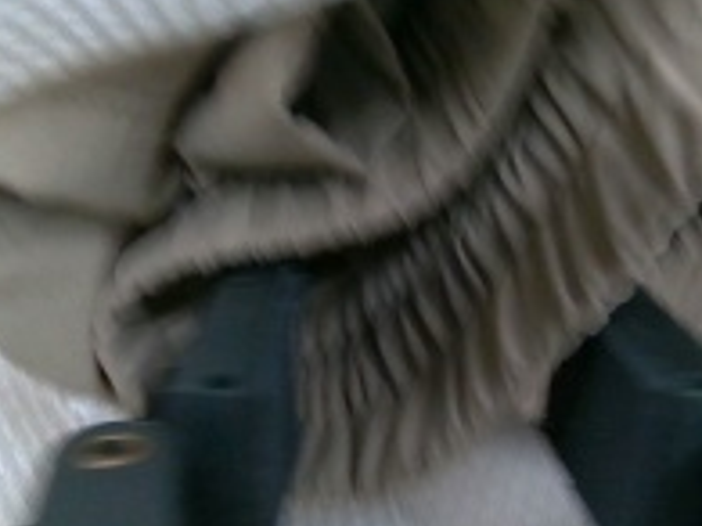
Range to the point at (343, 365)? -> ~10.3 cm
When you look at this picture and think about how far things are from the camera, which would you say is nearer, the point at (462, 498) or the point at (235, 41)? -> the point at (235, 41)
Compute the norm of the vector from the point at (131, 246) to the point at (235, 41). -> ~3.0 cm
The point at (84, 448) nearer to the lens than the point at (379, 444)? -> yep
I'd like the distance from the camera to the point at (552, 376). -> ~9.6 cm
What distance is the point at (131, 246) from the camera at? -> ~10.5 cm
